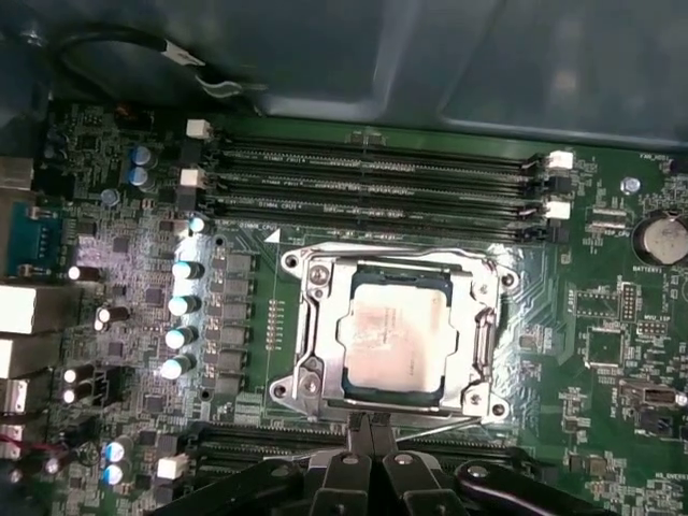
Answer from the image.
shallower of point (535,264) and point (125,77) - Point (125,77).
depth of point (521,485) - 3.8 inches.
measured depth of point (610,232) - 7.5 inches.
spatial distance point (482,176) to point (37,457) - 8.9 inches.
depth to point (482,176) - 7.4 inches.
